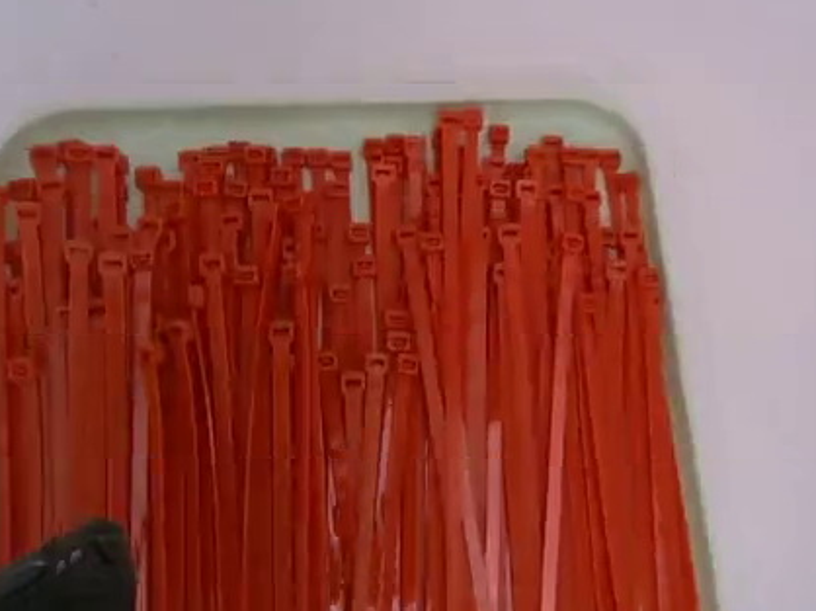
Range to the pale tray near (280, 120) in millimeters? Answer in JSON.
Answer:
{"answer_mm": 312}
You're trying to reach the pale tray near (280, 120). Move left or right? Answer in JSON.
Answer:
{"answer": "left"}
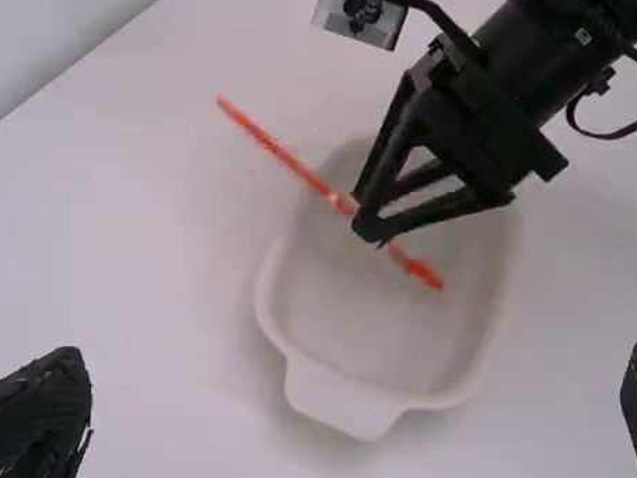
Range to the white bowl near (317, 386) in millimeters? Answer in JSON.
Answer:
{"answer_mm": 276}
You're trying to reach the white bowl near (317, 386). Move left or right? Answer in JSON.
Answer:
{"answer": "left"}
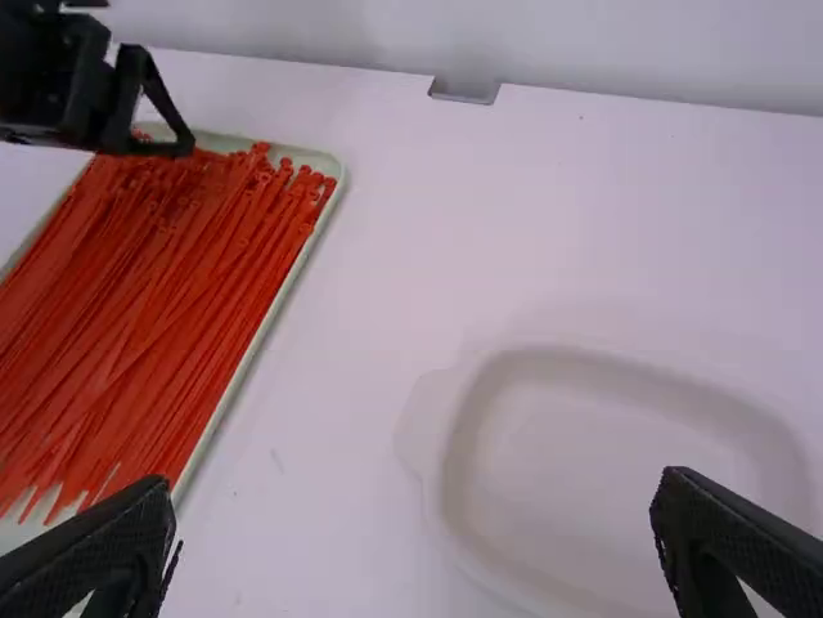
Range to the white dish near (605, 464) in millimeters? Answer in JSON.
Answer:
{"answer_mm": 297}
You're trying to reach the white dish near (605, 464). Move left or right? Answer in JSON.
Answer:
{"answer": "right"}
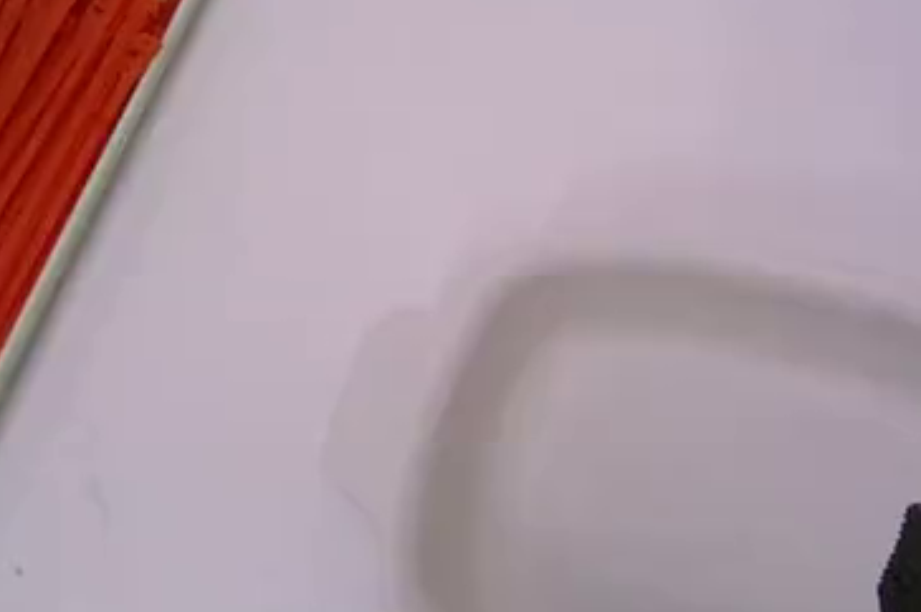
Range to the white dish near (765, 474) in millimeters? Answer in JSON.
Answer:
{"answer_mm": 301}
You're trying to reach the white dish near (765, 474). Move left or right? Answer in JSON.
Answer:
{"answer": "right"}
